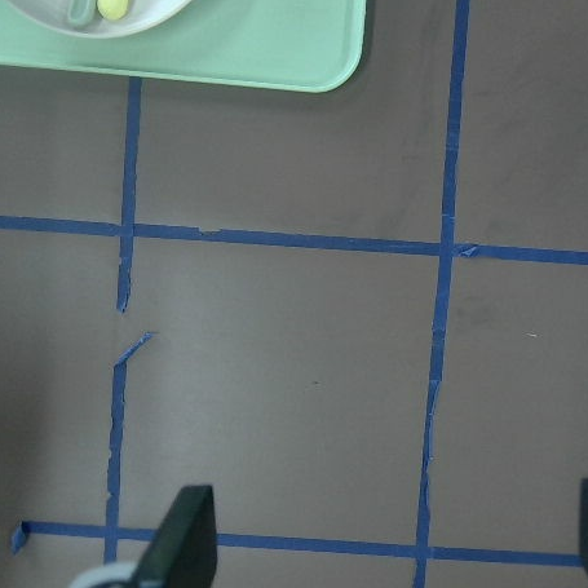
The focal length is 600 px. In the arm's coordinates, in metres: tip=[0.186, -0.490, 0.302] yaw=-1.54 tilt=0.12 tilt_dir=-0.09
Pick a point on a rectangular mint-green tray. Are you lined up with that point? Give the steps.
Rectangular mint-green tray: pixel (264, 26)
Going straight down, the gripper lands at: (363, 360)
Gap right in the image ≈ -0.069 m
Gap up in the image ≈ 0.252 m
Image right, in the arm's axes = (cos(yaw), sin(yaw)) = (cos(-1.54), sin(-1.54)) = (0.031, -1.000)
Image up, in the arm's axes = (-sin(yaw), cos(yaw)) = (1.000, 0.031)
Move = gap right × image right + gap up × image up = -0.069 × (0.031, -1.000) + 0.252 × (1.000, 0.031) = (0.250, 0.077) m
Goal = tip + move = (0.186, -0.490) + (0.250, 0.077) = (0.436, -0.413) m
Distance to move = √(0.250² + 0.077²) = 0.262 m
Lined up (within 0.02 m)? 0.262 ≥ 0.02, so no
